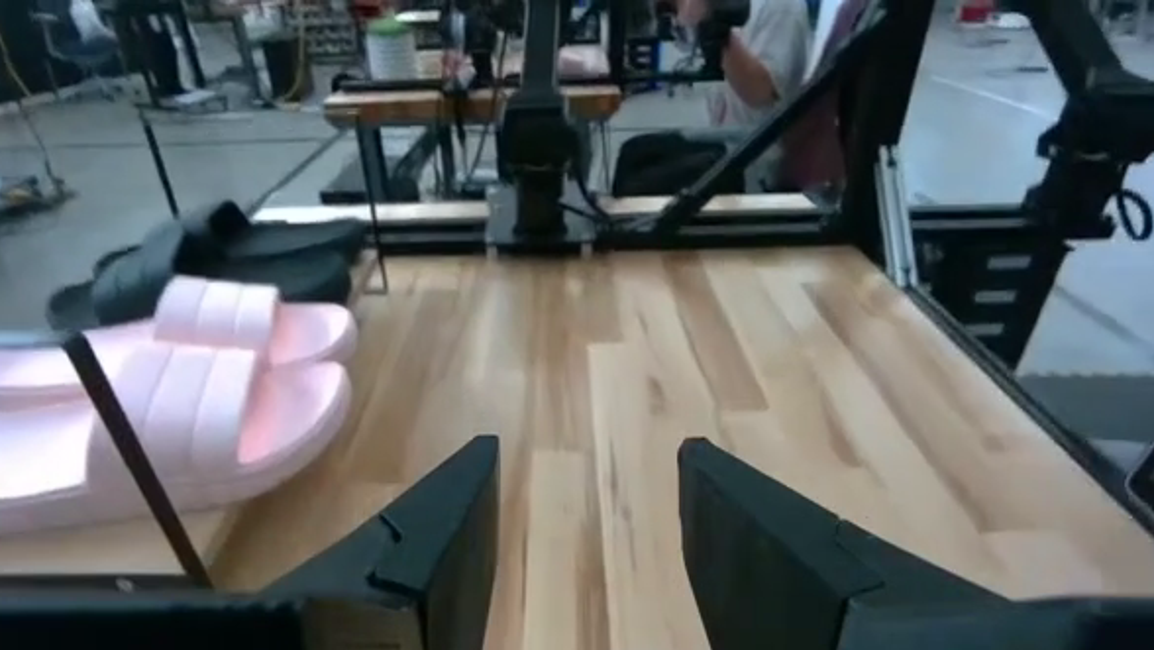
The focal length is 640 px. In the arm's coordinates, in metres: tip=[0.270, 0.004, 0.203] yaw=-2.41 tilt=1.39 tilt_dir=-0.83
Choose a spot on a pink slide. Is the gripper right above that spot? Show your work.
Pink slide: at (18, 470)
Where the gripper would land: below the picture
Error right in the picture ≈ -0.296 m
Error up in the picture ≈ 0.175 m
Picture right, in the arm's axes = (cos(yaw), sin(yaw)) = (cos(-2.41), sin(-2.41)) = (-0.744, -0.668)
Picture up, in the arm's axes = (-sin(yaw), cos(yaw)) = (0.668, -0.744)
Move = error right × picture right + error up × picture up = -0.296 × (-0.744, -0.668) + 0.175 × (0.668, -0.744) = (0.337, 0.068) m
Goal = tip + move = (0.270, 0.004) + (0.337, 0.068) = (0.607, 0.072) m
Length of the move = √(0.337² + 0.068²) = 0.344 m
Lined up (within 0.02 m)? 0.344 ≥ 0.02, so no
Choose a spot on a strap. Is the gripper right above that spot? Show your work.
Strap: at (214, 313)
Where the gripper would land: below the picture
Error right in the picture ≈ -0.236 m
Error up in the picture ≈ 0.300 m
Picture right, in the arm's axes = (cos(yaw), sin(yaw)) = (cos(-2.41), sin(-2.41)) = (-0.744, -0.668)
Picture up, in the arm's axes = (-sin(yaw), cos(yaw)) = (0.668, -0.744)
Move = error right × picture right + error up × picture up = -0.236 × (-0.744, -0.668) + 0.300 × (0.668, -0.744) = (0.376, -0.066) m
Goal = tip + move = (0.270, 0.004) + (0.376, -0.066) = (0.646, -0.062) m
Length of the move = √(0.376² + (-0.066)²) = 0.382 m
Lined up (within 0.02 m)? 0.382 ≥ 0.02, so no
